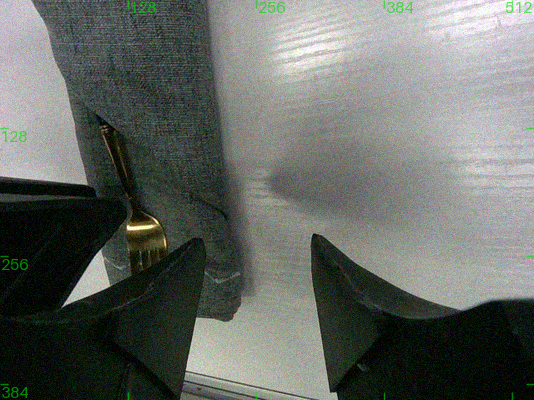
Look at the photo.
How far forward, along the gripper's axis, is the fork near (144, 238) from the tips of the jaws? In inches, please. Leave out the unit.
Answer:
1.2
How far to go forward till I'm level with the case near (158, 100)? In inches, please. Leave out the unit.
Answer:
2.3
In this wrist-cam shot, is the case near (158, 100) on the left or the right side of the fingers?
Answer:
left
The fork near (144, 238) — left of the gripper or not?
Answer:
yes
